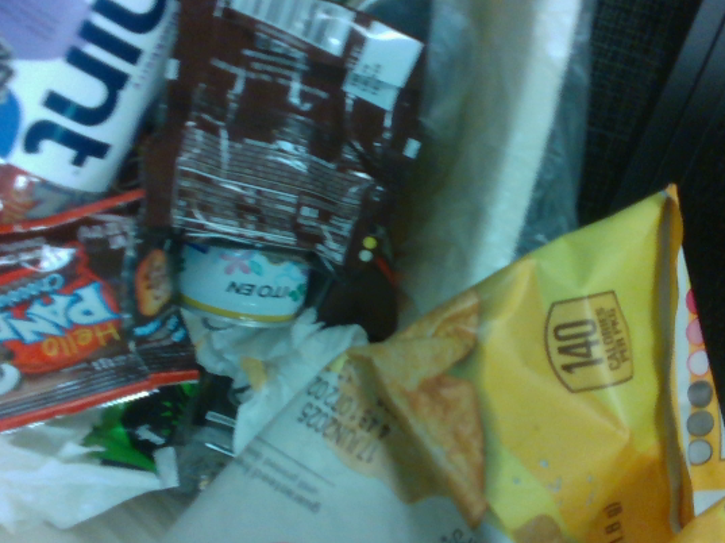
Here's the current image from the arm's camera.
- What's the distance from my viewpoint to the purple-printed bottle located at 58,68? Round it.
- 29 centimeters
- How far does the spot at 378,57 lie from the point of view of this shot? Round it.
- 30 centimeters
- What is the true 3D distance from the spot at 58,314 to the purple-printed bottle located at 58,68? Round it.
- 9 centimeters
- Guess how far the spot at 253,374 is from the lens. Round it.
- 35 centimeters
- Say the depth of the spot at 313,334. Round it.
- 36 centimeters
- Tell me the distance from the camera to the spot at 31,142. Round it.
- 30 centimeters
